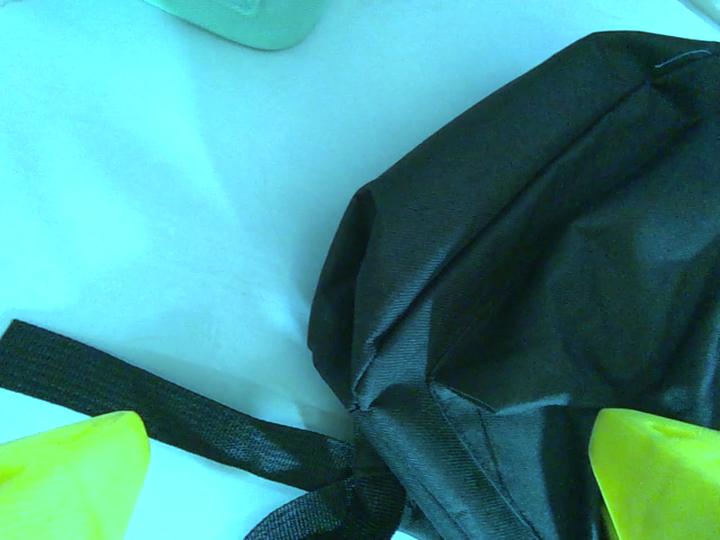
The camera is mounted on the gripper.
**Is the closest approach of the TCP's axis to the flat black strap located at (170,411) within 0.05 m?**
no

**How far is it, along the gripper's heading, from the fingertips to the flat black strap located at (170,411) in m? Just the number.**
0.072

